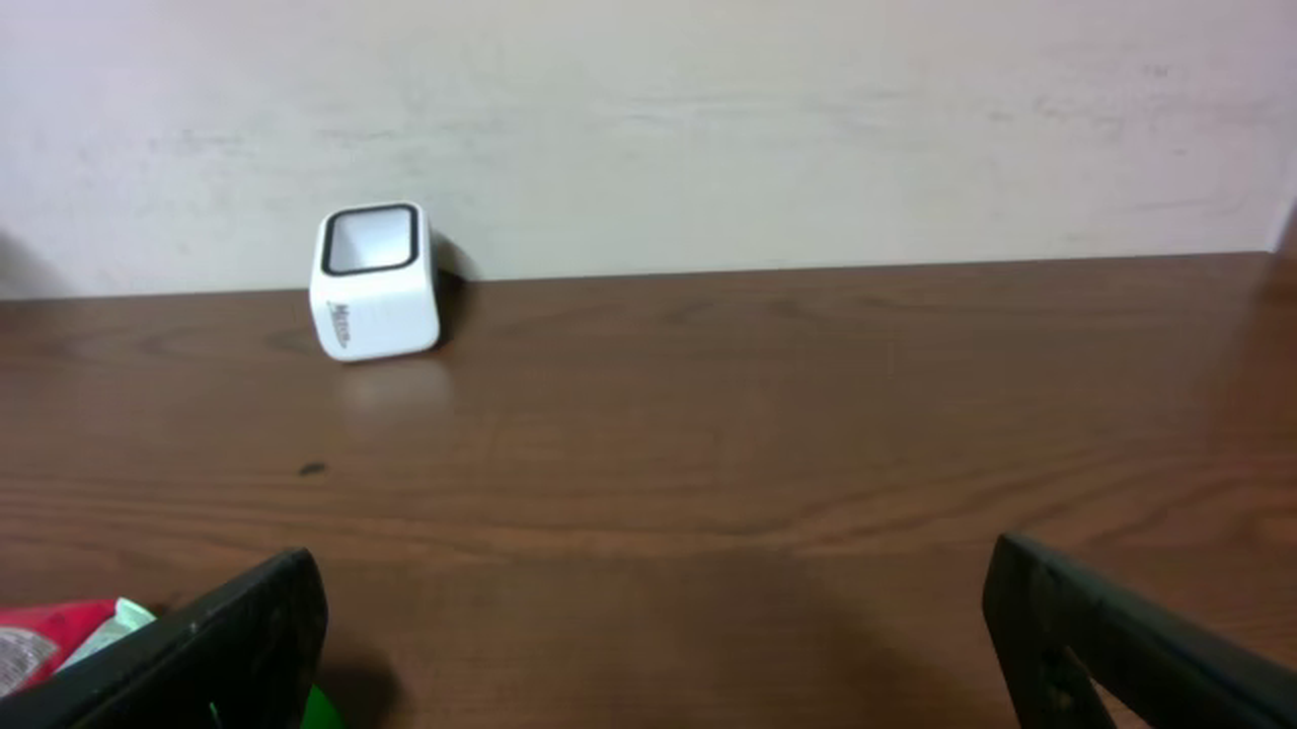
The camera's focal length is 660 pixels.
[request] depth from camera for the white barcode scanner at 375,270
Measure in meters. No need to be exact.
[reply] about 0.48 m
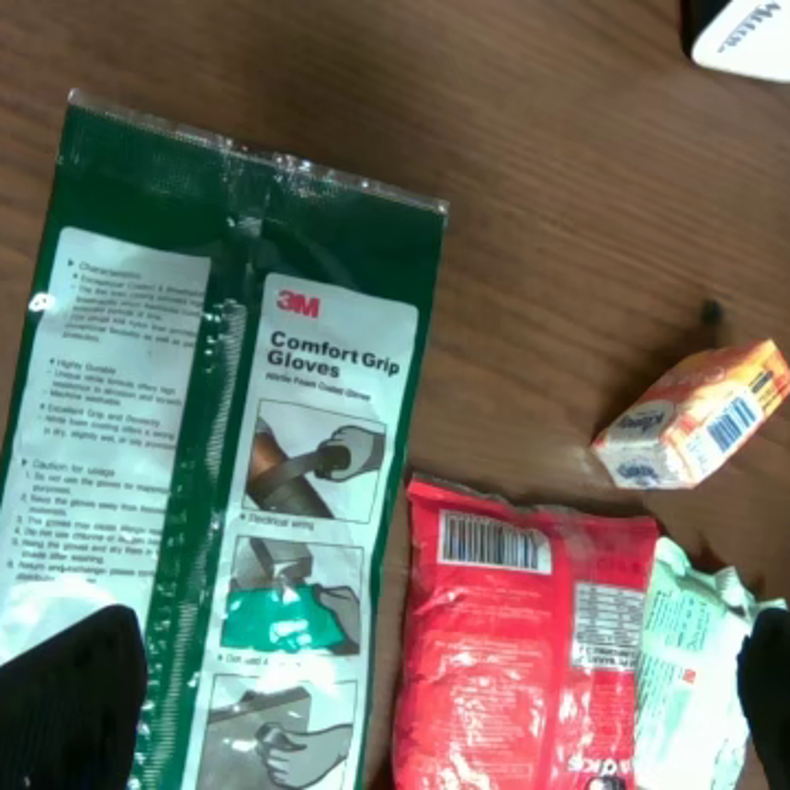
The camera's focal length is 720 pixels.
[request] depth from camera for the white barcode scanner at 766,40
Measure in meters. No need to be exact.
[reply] about 0.34 m
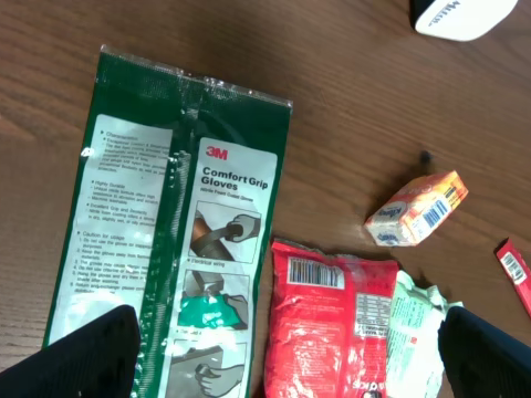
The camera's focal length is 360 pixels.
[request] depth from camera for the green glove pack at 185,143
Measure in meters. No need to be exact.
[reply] about 0.25 m
